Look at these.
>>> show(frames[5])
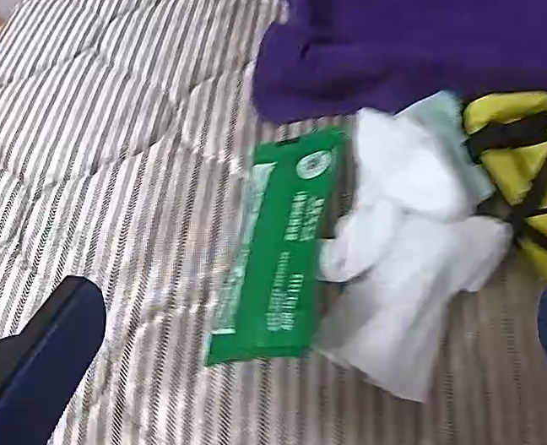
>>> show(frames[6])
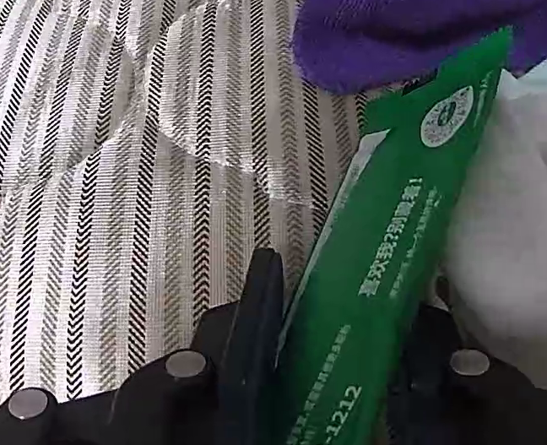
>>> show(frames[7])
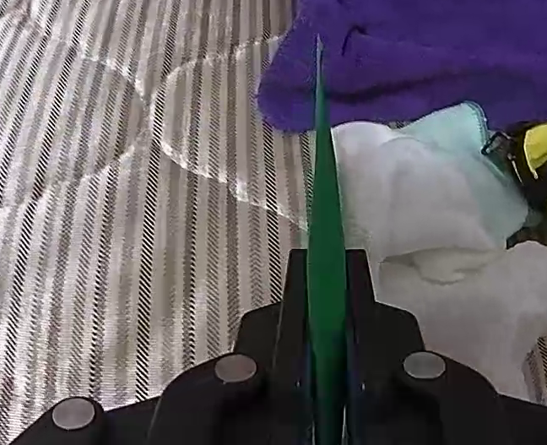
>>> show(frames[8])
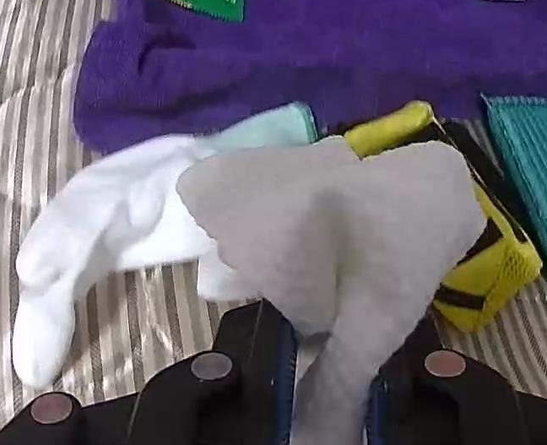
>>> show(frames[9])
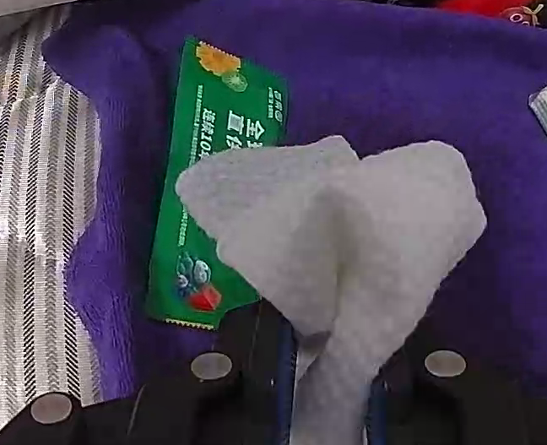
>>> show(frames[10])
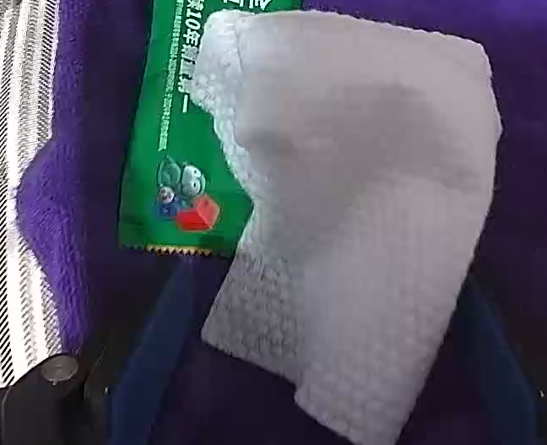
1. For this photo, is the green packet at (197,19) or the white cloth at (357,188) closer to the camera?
The white cloth.
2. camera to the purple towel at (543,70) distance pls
Approximately 16.6 centimetres.
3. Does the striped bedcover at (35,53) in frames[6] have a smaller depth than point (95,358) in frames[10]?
No.
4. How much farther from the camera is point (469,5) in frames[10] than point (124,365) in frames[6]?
5.4 centimetres.
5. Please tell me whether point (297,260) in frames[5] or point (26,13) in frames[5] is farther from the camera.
Point (26,13) in frames[5].
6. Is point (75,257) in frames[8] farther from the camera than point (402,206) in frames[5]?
No.
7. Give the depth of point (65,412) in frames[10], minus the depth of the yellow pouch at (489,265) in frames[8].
-12.2 centimetres.
